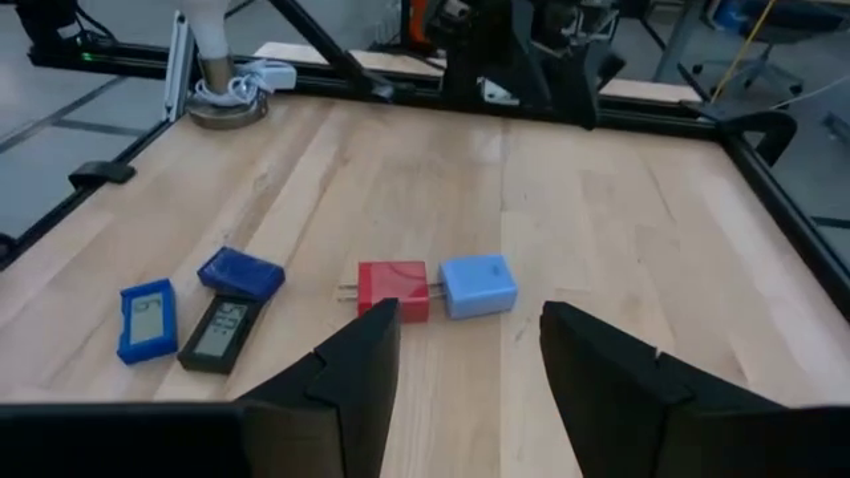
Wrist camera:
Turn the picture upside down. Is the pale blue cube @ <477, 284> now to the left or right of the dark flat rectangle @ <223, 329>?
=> left
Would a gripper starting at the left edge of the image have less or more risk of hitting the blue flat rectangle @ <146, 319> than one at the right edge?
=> more
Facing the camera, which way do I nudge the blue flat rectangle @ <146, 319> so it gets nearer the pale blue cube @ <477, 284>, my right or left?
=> left
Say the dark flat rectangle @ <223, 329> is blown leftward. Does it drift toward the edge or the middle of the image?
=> the edge
